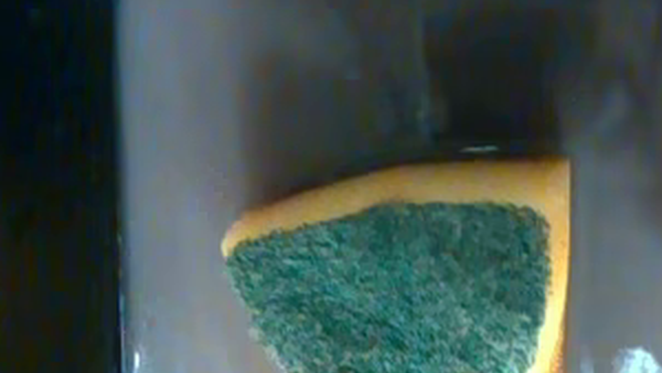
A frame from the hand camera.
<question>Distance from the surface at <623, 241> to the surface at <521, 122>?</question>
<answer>0.03 m</answer>
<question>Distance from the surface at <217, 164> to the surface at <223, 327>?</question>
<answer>0.03 m</answer>
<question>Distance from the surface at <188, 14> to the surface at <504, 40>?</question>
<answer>0.06 m</answer>
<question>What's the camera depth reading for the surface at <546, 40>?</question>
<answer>0.12 m</answer>
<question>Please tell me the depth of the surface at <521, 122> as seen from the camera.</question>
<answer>0.12 m</answer>
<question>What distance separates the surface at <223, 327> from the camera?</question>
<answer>0.14 m</answer>
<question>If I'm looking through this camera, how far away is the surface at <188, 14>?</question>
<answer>0.14 m</answer>
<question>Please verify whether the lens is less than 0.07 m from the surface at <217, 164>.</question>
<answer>No</answer>
